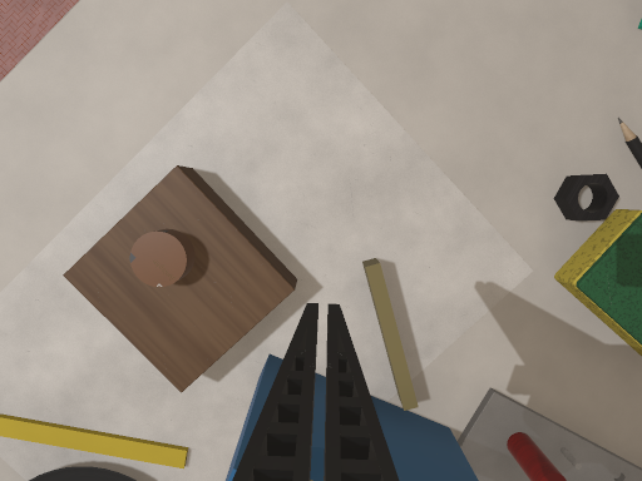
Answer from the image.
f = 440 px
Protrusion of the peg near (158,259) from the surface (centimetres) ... 2
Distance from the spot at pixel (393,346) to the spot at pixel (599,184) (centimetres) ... 18
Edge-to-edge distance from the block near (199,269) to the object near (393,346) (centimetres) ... 5
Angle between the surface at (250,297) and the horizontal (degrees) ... 0
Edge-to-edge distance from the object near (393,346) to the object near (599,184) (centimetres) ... 14
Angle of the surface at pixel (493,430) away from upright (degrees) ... 90
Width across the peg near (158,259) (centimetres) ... 4
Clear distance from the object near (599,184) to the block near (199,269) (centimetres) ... 20
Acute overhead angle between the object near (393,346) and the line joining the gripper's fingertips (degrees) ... 73
